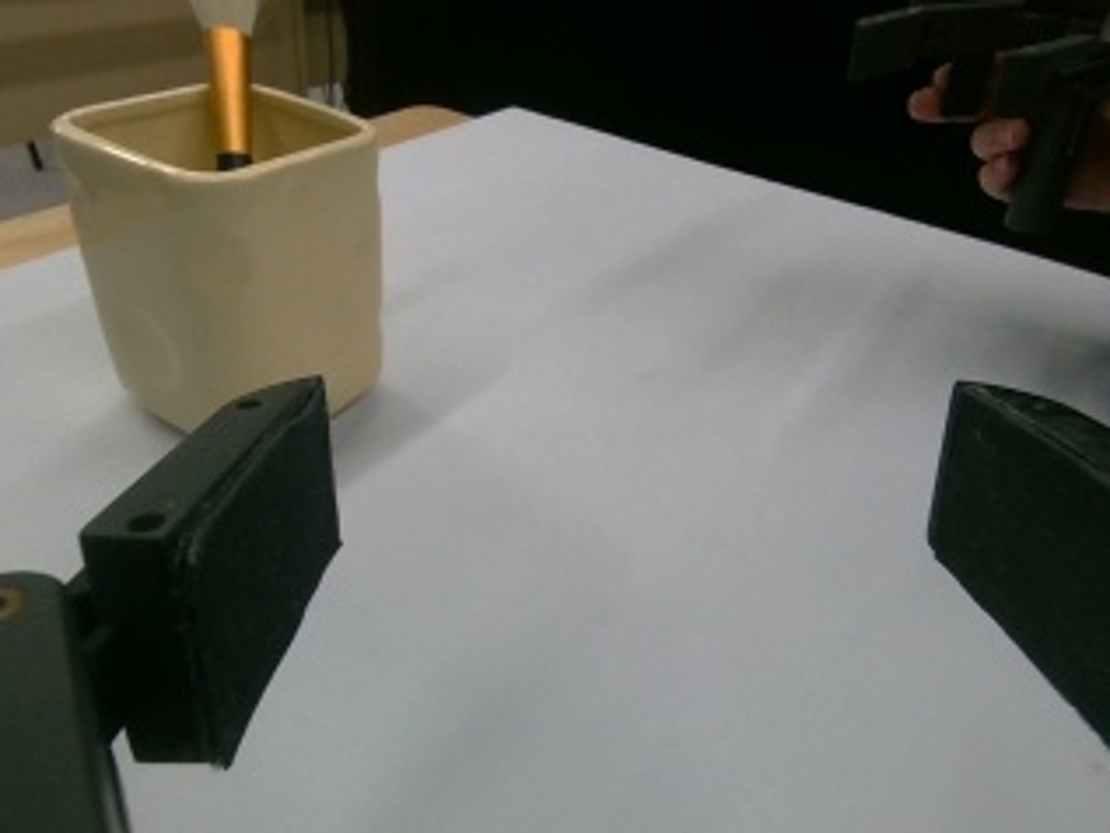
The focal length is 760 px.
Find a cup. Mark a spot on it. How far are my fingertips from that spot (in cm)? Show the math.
Where the fingertips would meet: pixel (624, 426), depth ≈ 11.2 cm
Cup: pixel (225, 250), depth ≈ 23.1 cm
Ahead = object depth - fingertip depth = 23.1 - 11.2 = 11.9 cm
Right of the fingertips ≈ -11.1 cm
Down from the fingertips ≈ -5.2 cm
Total distance = √(ahead² + right² + down²) = √(11.9² + (-11.1)² + (-5.2)²) = 17.1 cm
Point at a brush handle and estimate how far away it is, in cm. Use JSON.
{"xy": [232, 99], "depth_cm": 28.0}
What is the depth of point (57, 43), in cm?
142.2
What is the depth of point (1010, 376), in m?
0.403
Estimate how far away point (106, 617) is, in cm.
6.5
